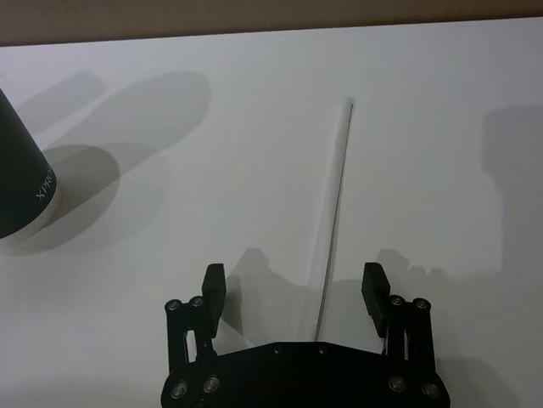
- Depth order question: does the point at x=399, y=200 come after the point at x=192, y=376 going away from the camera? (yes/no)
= Yes
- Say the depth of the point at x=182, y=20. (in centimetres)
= 34.3
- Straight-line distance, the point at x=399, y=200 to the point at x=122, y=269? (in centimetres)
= 17.2
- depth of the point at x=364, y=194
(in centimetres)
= 21.4
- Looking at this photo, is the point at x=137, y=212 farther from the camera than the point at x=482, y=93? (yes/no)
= No
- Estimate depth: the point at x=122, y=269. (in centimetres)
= 19.2
